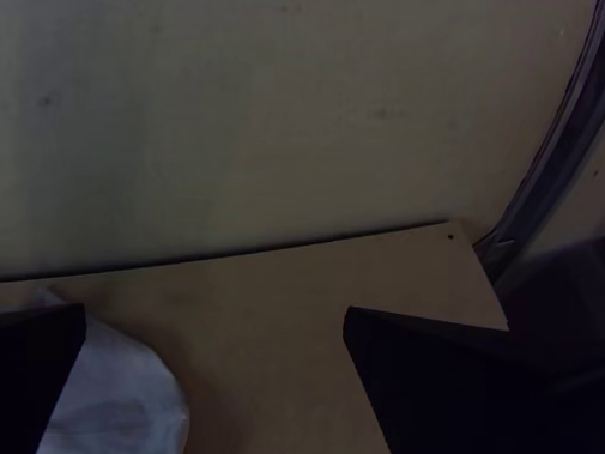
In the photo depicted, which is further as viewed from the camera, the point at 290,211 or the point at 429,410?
the point at 290,211

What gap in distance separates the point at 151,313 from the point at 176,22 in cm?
24.5

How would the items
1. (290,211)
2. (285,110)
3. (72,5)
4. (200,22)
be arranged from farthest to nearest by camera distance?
(290,211) → (285,110) → (200,22) → (72,5)

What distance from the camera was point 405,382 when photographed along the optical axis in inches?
3.22

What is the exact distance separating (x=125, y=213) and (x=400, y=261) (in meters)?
0.269

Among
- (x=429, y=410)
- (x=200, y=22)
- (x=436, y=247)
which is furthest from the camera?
(x=436, y=247)

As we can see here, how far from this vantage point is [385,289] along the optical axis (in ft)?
1.275

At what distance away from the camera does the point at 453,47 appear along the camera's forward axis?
292mm

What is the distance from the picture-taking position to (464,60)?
0.304m

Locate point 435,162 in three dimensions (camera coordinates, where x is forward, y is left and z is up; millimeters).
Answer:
(390, -133, 62)

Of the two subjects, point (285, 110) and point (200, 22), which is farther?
point (285, 110)

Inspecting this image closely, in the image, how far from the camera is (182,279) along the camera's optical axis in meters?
0.370

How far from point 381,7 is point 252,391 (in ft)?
0.998

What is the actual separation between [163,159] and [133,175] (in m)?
0.029

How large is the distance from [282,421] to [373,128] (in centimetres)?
24.8

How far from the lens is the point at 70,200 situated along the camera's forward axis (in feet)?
1.009

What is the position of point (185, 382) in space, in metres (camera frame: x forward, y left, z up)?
(0.310, 0.091, -0.129)

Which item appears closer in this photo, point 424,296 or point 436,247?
point 424,296

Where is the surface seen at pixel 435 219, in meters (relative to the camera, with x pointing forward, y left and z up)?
(0.463, -0.156, 0.007)

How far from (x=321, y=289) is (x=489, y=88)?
0.797 ft

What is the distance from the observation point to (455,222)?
455 mm

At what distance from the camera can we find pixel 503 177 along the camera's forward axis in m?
0.446

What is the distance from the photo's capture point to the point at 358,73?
0.954 ft
